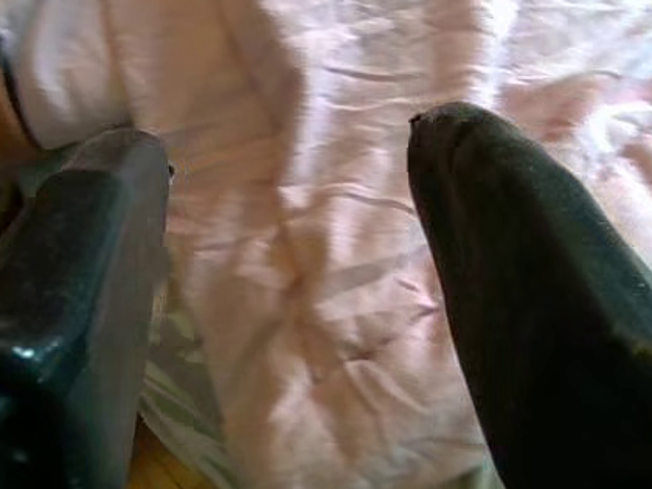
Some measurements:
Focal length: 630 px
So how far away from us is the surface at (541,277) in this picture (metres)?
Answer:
about 0.064 metres
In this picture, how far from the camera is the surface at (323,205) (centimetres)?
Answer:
about 19.9 centimetres
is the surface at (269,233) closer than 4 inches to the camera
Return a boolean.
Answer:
false
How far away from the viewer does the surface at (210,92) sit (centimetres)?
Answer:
about 21.3 centimetres
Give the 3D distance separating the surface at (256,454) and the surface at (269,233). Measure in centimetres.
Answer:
about 7.0 centimetres
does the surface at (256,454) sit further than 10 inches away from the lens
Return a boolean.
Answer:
false
